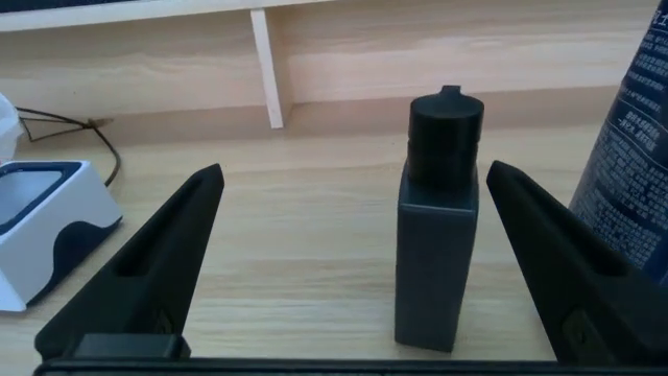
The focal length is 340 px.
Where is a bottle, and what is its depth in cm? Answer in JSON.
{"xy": [438, 260], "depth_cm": 15.4}
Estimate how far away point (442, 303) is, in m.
0.169
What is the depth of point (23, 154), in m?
0.505
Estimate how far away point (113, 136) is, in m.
0.518
